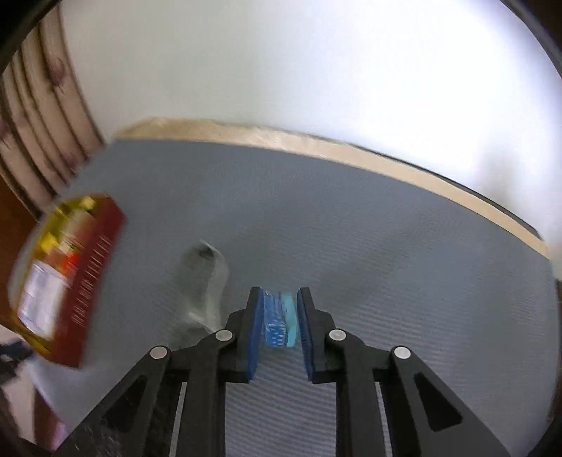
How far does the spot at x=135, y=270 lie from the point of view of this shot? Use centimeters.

21.3 cm

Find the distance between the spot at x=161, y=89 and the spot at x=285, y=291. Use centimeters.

50.4 cm

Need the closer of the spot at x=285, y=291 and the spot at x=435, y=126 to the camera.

the spot at x=285, y=291

